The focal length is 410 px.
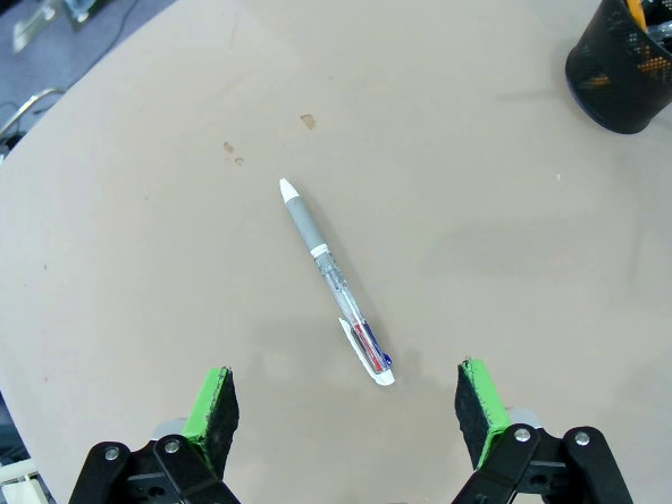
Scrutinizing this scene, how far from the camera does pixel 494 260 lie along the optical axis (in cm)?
23.8

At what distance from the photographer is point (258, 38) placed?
28.2 cm

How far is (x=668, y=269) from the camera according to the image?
219mm

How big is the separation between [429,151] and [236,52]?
16.4 cm

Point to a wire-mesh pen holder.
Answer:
[616, 80]

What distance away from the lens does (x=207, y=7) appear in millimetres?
294

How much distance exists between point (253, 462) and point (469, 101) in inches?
10.92

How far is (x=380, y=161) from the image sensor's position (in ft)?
0.838

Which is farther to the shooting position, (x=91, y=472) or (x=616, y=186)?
(x=616, y=186)

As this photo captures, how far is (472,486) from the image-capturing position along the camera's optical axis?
7.7 centimetres

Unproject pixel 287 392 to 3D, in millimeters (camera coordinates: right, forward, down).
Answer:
(-30, 244, 87)

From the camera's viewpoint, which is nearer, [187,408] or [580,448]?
[580,448]

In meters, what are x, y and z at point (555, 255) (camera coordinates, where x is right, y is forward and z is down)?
(0.137, 0.233, 0.002)

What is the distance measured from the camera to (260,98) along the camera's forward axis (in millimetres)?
273

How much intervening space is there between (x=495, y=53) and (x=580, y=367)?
0.220 meters

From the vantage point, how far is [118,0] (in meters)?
1.401

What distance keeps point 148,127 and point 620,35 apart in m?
0.324

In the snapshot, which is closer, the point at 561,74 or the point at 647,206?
the point at 647,206
